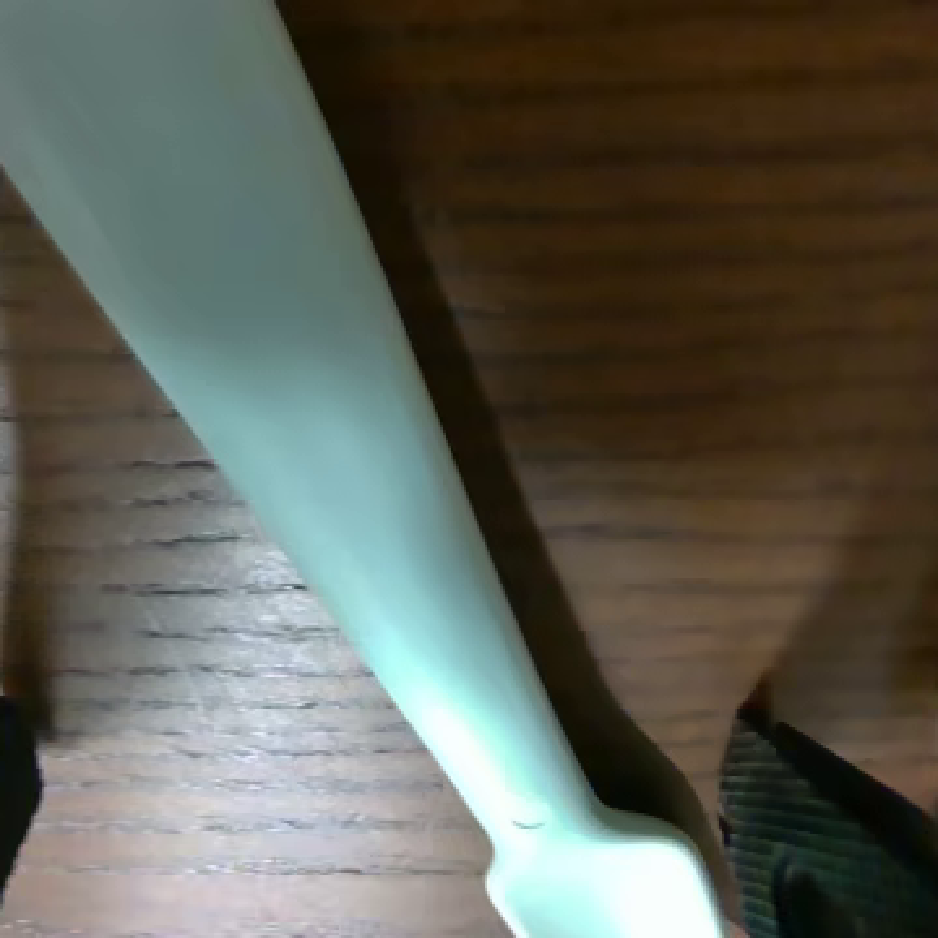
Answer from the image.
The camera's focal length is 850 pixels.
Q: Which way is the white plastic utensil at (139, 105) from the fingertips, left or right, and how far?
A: 15 millimetres to the left
